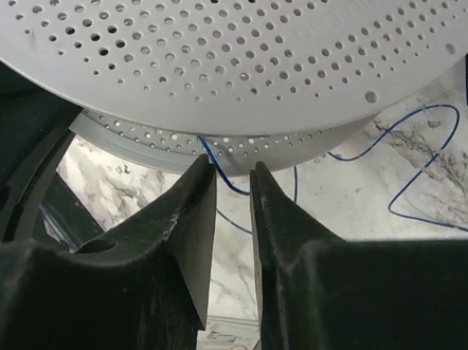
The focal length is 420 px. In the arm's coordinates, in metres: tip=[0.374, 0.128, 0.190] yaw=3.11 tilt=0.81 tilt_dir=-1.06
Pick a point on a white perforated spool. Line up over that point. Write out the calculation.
White perforated spool: at (165, 7)
Where the gripper would land: (356, 99)
Error right in the picture ≈ 0.002 m
Error up in the picture ≈ 0.055 m
Picture right, in the arm's axes = (cos(yaw), sin(yaw)) = (cos(3.11), sin(3.11)) = (-1.000, 0.032)
Picture up, in the arm's axes = (-sin(yaw), cos(yaw)) = (-0.032, -1.000)
Move = error right · picture right + error up · picture up = 0.002 · (-1.000, 0.032) + 0.055 · (-0.032, -1.000) = (-0.004, -0.055) m
New position = tip + move = (0.374, 0.128) + (-0.004, -0.055) = (0.370, 0.073) m
Length of the move = √((-0.004)² + (-0.055)²) = 0.055 m
Already lined up (within 0.02 m)? 0.055 ≥ 0.02, so no
